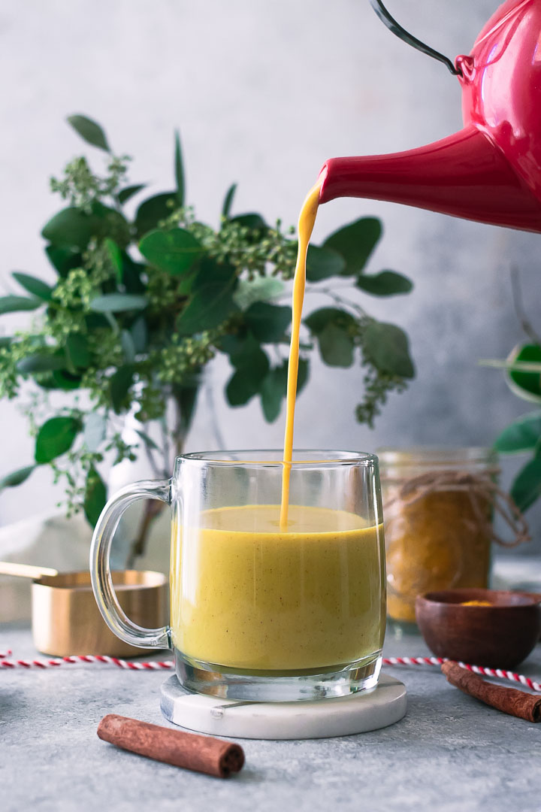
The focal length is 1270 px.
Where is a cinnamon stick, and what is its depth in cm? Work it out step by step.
Position in the image: (172, 746)
Endpoints: (99, 727), (243, 762)
Apparent size = √((243 − 99)² + (762 − 727)²) = 148 px
True size ≈ 5.6 cm
Depth = focal length × true size ÷ apparent size = 1270 × 5.6 ÷ 148 = 48.1 cm
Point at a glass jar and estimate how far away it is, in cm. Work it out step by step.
Position in the image: (435, 521)
Endpoints: (414, 622), (448, 448)
Apparent size = √((448 − 414)² + (622 − 448)²) = 177 px
True size ≈ 9.9 cm
Depth = focal length × true size ÷ apparent size = 1270 × 9.9 ÷ 177 = 71.0 cm
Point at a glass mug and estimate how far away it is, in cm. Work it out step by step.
Position in the image: (263, 575)
Endpoints: (95, 531), (385, 604)
Apparent size = √((385 − 95)² + (604 − 531)²) = 299 px
True size ≈ 12.4 cm
Depth = focal length × true size ÷ apparent size = 1270 × 12.4 ÷ 299 = 52.7 cm
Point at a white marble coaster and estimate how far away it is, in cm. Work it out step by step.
Position in the image: (285, 713)
Endpoints: (163, 713), (404, 710)
Apparent size = √((404 − 163)² + (713 − 710)²) = 241 px
True size ≈ 9.7 cm
Depth = focal length × true size ÷ apparent size = 1270 × 9.7 ÷ 241 = 51.1 cm
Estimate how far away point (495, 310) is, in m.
0.944
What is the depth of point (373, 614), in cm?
53.8
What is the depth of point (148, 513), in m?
0.749
